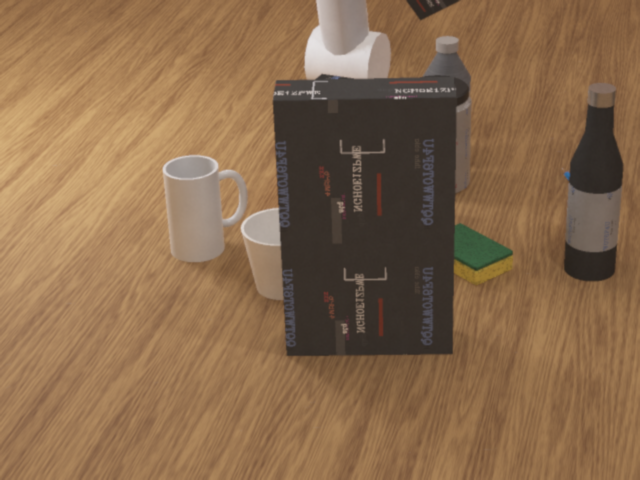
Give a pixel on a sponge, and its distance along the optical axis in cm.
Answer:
(479,256), 160.0 cm

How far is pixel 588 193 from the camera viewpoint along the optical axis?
153.9 cm

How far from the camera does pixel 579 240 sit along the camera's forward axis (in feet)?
5.16

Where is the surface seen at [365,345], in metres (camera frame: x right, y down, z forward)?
(0.049, 0.113, 1.466)

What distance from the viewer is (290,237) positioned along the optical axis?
4.608 ft

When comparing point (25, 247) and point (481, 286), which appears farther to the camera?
point (25, 247)

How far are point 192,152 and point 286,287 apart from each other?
1.820 ft

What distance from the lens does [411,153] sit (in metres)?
1.35

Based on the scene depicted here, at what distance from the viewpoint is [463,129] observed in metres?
1.75

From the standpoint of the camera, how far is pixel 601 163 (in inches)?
59.94

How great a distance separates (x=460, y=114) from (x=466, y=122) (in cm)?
2.0

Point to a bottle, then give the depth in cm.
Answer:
[594, 192], 153.6 cm

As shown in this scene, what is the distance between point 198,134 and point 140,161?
0.374 feet

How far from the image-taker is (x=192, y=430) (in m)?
1.37

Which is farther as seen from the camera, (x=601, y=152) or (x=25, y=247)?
(x=25, y=247)

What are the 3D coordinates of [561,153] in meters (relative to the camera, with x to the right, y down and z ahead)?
(0.336, -0.120, 1.896)

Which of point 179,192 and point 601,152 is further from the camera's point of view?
point 179,192

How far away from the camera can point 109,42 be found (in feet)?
7.68

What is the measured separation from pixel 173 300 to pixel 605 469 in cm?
55.1
